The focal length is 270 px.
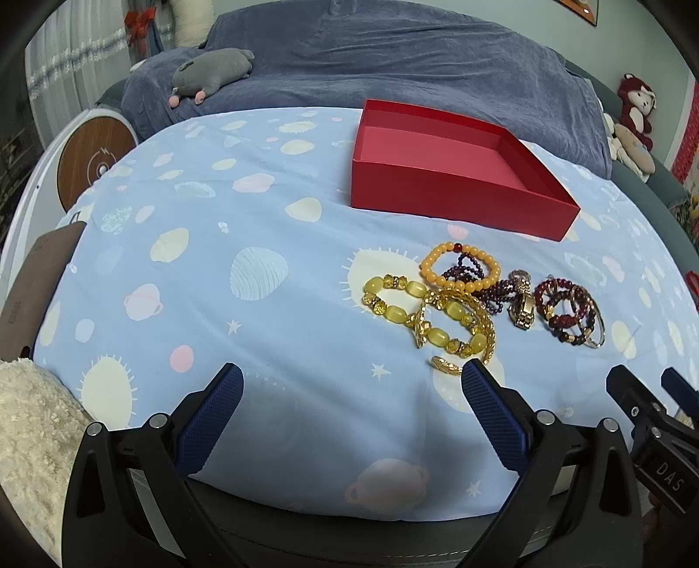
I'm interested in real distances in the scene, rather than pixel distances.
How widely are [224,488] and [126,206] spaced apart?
0.338 meters

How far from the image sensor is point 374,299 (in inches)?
6.90

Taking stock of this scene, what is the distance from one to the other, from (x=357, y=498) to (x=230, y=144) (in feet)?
1.406

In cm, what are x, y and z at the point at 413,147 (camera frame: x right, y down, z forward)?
(8.9, -19.3, 33.8)

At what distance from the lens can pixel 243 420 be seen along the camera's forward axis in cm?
12.6

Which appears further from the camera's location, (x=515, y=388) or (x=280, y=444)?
(x=515, y=388)

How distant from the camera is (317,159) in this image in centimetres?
30.0

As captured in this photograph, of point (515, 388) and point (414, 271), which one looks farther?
point (414, 271)

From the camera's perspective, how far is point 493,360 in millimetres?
153

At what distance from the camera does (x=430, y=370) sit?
0.149 m

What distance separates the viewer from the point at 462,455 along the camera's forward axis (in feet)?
0.381

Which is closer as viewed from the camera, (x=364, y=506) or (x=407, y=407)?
(x=364, y=506)

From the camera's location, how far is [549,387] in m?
0.138

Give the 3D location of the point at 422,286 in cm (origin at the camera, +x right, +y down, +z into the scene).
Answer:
(5.0, 0.1, 18.2)

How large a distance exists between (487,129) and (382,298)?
37.7cm

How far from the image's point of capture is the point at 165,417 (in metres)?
0.063

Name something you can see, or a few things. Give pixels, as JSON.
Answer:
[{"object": "purple strand", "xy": [494, 296]}, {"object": "orange bead bracelet", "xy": [459, 266]}]

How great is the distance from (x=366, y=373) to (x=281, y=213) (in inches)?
6.22
